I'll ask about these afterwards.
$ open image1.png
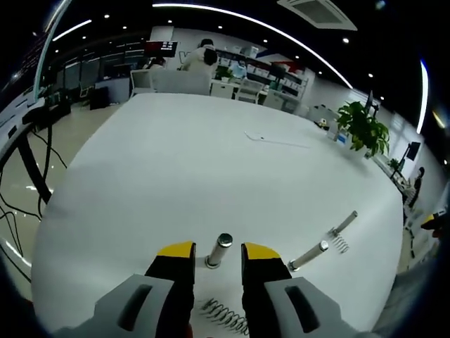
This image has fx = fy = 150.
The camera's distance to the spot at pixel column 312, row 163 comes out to 38.9 cm.
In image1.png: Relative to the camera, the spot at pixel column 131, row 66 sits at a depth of 329.5 cm.
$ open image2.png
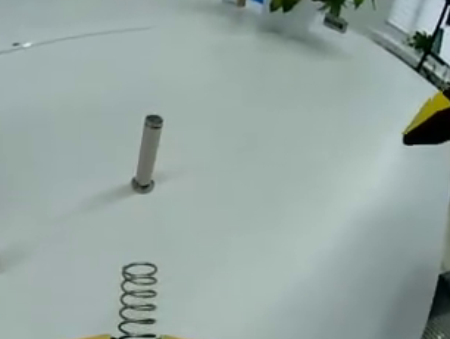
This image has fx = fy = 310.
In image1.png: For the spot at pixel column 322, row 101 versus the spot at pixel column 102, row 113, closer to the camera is the spot at pixel column 102, row 113.
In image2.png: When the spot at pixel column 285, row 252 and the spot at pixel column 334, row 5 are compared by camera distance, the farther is the spot at pixel column 334, row 5.
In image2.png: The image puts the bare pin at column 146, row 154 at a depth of 19.8 cm.
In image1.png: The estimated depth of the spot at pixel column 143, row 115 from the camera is 42.2 cm.
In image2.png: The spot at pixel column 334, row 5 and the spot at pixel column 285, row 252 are 74.7 cm apart.
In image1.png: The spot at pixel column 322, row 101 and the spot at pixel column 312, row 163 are 683.1 cm apart.
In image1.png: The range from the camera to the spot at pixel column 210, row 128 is 41.2 cm.
